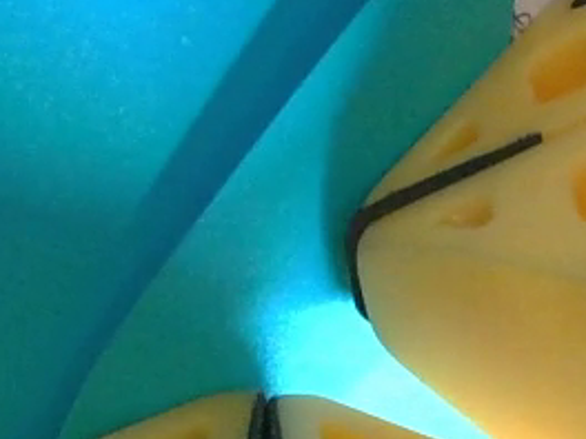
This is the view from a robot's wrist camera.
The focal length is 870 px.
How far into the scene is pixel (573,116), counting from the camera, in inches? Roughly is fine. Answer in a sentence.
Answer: Pixel (573,116) has a depth from the camera of 3 in.
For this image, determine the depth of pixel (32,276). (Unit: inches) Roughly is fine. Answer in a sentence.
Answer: From the lens, pixel (32,276) is about 3 in away.
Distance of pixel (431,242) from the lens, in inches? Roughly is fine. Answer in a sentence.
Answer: Pixel (431,242) appears at a camera distance of 3 in.
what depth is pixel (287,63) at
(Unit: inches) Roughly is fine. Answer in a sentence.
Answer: Pixel (287,63) is at a depth of 3 in.
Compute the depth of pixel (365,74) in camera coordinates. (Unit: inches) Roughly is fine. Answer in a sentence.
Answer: Pixel (365,74) is at a depth of 3 in.
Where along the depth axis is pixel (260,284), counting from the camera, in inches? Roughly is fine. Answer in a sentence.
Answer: Relative to the camera, pixel (260,284) sits at a depth of 3 in.
